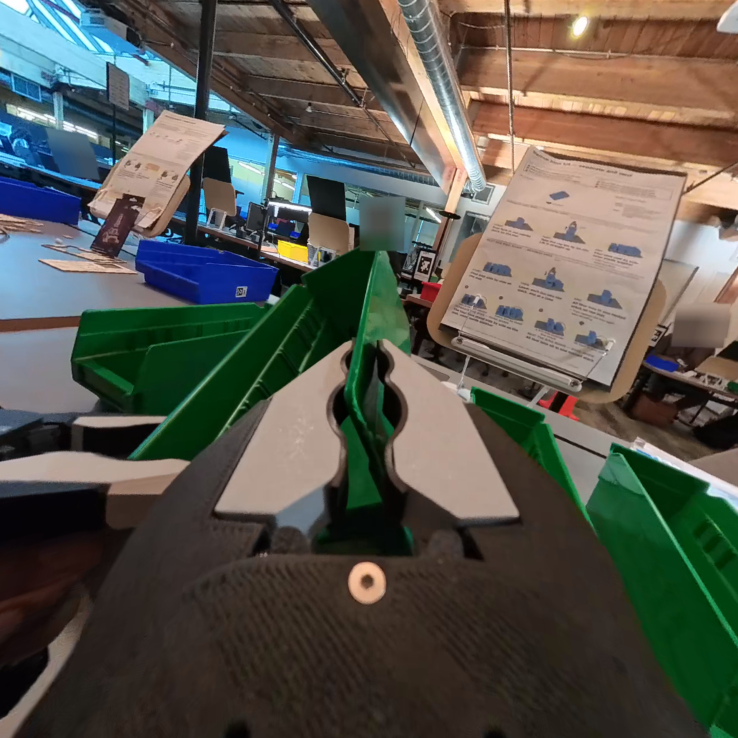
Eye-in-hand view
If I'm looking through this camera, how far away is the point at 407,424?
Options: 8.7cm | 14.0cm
8.7cm

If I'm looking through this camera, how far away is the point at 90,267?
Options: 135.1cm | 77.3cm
77.3cm

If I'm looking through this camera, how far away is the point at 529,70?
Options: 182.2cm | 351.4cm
351.4cm

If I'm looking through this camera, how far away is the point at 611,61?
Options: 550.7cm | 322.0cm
322.0cm

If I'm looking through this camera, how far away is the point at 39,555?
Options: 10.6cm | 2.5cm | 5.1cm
10.6cm

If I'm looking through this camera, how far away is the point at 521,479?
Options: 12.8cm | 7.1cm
7.1cm

